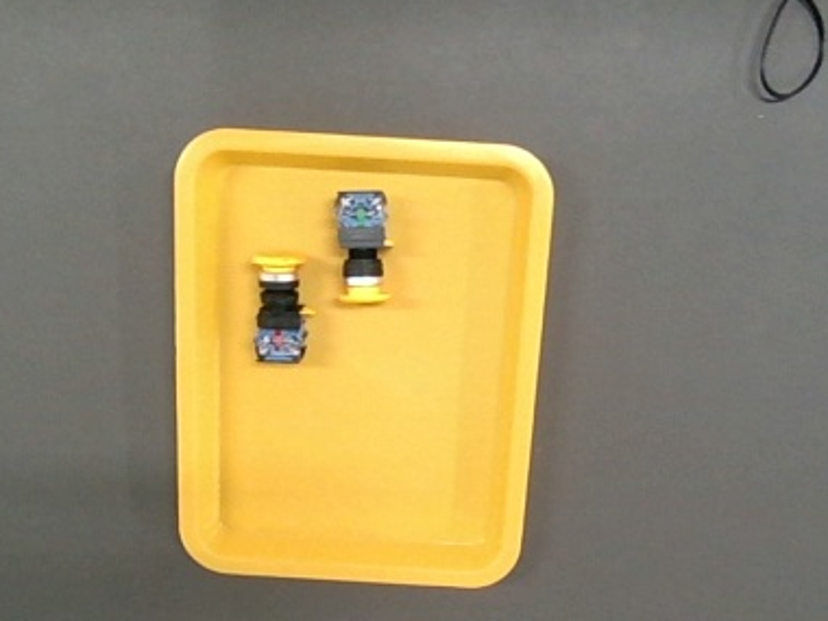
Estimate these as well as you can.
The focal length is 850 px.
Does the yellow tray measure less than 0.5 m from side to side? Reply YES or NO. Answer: YES.
